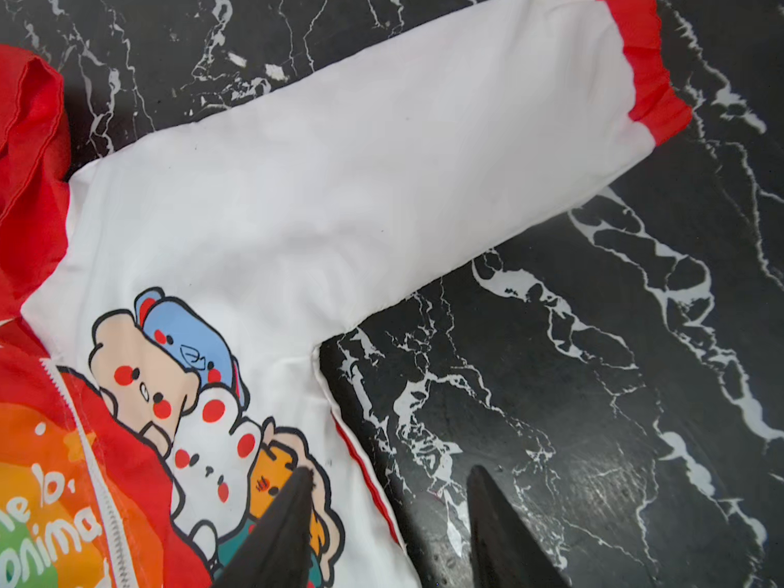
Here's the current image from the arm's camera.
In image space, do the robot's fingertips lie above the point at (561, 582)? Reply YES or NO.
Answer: YES
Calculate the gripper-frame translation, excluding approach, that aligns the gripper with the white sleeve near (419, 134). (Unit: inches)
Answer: Right: 0.6 in, then up: 2.8 in
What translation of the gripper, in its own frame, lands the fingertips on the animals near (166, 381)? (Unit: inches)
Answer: Left: 5.6 in, then down: 2.3 in, then forward: 4.1 in
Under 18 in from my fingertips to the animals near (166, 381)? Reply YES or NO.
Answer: YES
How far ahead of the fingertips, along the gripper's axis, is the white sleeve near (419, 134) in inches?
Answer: Approx. 6.0 in
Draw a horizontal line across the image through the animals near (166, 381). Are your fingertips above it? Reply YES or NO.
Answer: NO
